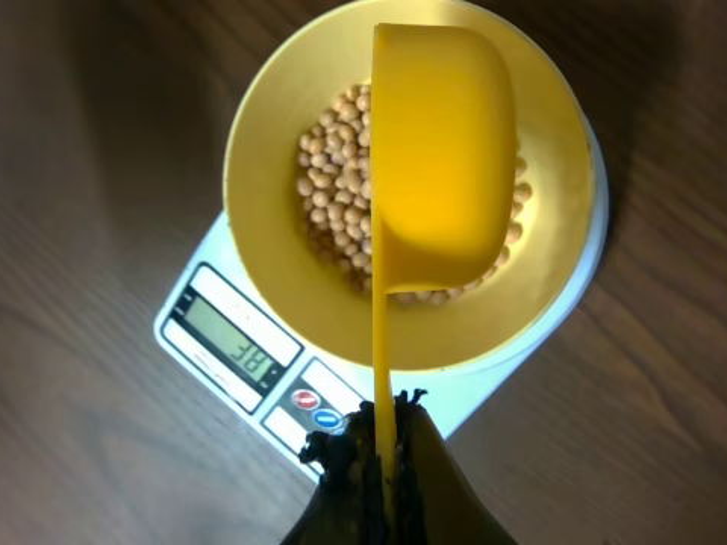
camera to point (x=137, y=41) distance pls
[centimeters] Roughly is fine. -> ~25 cm.
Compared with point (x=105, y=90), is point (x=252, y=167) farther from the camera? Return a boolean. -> False
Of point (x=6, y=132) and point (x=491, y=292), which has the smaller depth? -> Point (x=491, y=292).
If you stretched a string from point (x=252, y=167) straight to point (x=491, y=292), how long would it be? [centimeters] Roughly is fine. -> ~10 cm.
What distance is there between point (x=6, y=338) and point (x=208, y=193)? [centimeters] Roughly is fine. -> ~17 cm.
